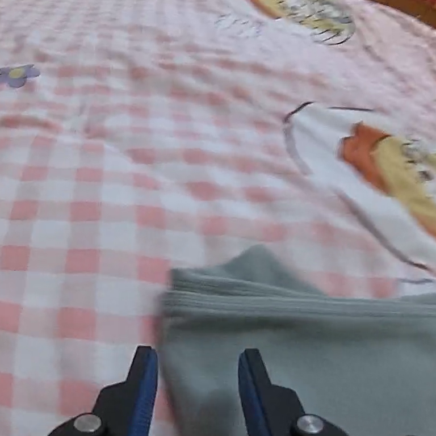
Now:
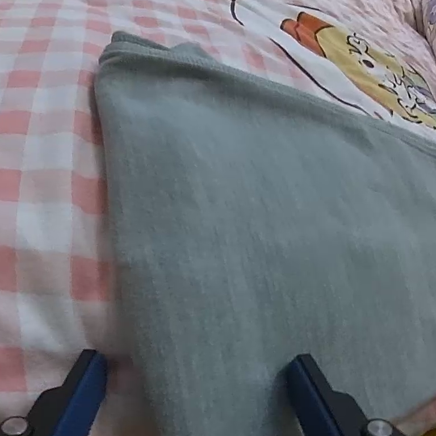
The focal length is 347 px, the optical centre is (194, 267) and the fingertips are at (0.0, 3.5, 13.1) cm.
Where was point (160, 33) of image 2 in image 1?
[221, 213]
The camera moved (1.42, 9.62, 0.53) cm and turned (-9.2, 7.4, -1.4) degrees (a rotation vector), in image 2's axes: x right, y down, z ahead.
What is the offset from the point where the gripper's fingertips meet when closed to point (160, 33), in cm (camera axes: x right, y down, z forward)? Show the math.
Match in image 1: (221, 213)
Lens distortion: too large to triangulate
Depth by eye: about 20.1 cm
Right of the camera: about -2.3 cm
Down from the camera: about -16.3 cm
Offset = (right, down, depth) - fingertips = (-2.3, -16.3, 20.1) - (0.0, 3.5, 13.1) = (-2.3, -19.8, 7.0) cm
If I closed now, would that point be between the fingertips? no
